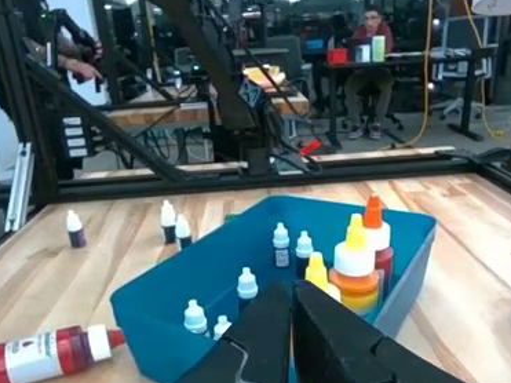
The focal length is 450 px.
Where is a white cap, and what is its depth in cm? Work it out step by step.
Location: (98, 339)
Endpoints: (94, 325), (103, 360)
Span in pixels = sqrt((103 - 94)^2 + (360 - 325)^2) = 36 px
True span: about 2.8 cm
Distance = focal length * true span / span in pixels = 450 * 2.8 / 36 = 35.0 cm
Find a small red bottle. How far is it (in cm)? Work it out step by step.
Location: (58, 353)
Endpoints: (43, 334), (54, 376)
Span in pixels = sqrt((54 - 43)^2 + (376 - 334)^2) = 43 px
True span: about 3.3 cm
Distance = focal length * true span / span in pixels = 450 * 3.3 / 43 = 34.5 cm
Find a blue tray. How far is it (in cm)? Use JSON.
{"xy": [196, 276], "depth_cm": 40.9}
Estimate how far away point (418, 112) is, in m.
3.931
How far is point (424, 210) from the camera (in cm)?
61.9
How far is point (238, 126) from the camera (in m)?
0.702
